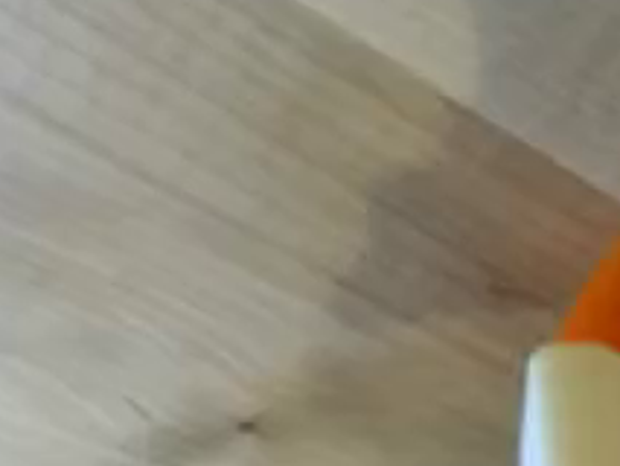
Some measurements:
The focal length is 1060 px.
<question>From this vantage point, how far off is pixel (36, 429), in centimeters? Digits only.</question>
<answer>20.2</answer>
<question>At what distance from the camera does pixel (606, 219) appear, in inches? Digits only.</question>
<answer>7.0</answer>
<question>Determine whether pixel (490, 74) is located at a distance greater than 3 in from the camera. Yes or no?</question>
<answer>yes</answer>
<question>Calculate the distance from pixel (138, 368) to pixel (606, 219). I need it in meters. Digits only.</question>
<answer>0.087</answer>
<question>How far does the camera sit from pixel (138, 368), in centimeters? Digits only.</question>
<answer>19.7</answer>
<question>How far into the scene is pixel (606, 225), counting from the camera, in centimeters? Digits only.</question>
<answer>17.9</answer>
